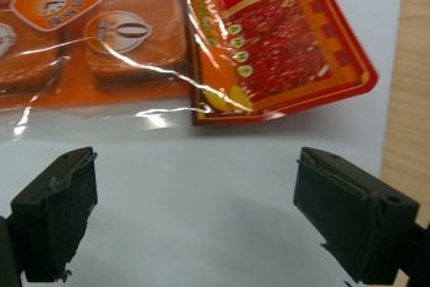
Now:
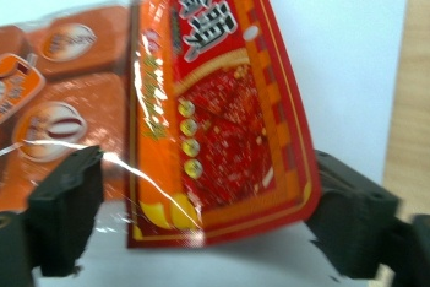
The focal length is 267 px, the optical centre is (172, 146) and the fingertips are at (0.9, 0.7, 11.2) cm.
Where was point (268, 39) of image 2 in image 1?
out of view
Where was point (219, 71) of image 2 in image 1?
[267, 3]
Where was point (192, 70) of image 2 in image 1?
[238, 2]
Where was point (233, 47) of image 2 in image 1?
out of view
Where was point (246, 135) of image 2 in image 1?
[297, 45]
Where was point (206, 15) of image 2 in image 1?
out of view
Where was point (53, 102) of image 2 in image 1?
[117, 11]
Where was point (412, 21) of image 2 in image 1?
out of view
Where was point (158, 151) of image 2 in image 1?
[214, 55]
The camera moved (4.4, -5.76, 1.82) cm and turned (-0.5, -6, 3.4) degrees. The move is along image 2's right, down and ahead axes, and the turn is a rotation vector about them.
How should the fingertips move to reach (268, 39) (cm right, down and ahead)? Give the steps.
Match in image 1: out of view, so can't triangulate
Estimated depth ≈ 12.0 cm
Right of the camera = (x − centre x) × depth / focal length = (268 − 172) × 12.0 / 267 = 4.3 cm
Down from the camera = (y − centre y) × depth / focal length = (39 − 146) × 12.0 / 267 = -4.8 cm
Offset = (right, down, depth) − fingertips = (4.3, -4.8, 12.0) − (0.9, 0.7, 11.2) = (3.4, -5.5, 0.8) cm
Between the fingers? no
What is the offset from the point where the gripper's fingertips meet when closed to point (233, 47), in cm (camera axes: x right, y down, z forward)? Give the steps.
Match in image 1: out of view, so can't triangulate
Estimated depth ≈ 13.1 cm
Right of the camera = (x − centre x) × depth / focal length = (233 − 172) × 13.1 / 267 = 3.0 cm
Down from the camera = (y − centre y) × depth / focal length = (47 − 146) × 13.1 / 267 = -4.9 cm
Offset = (right, down, depth) − fingertips = (3.0, -4.9, 13.1) − (0.9, 0.7, 11.2) = (2.1, -5.6, 1.9) cm
Between the fingers? no
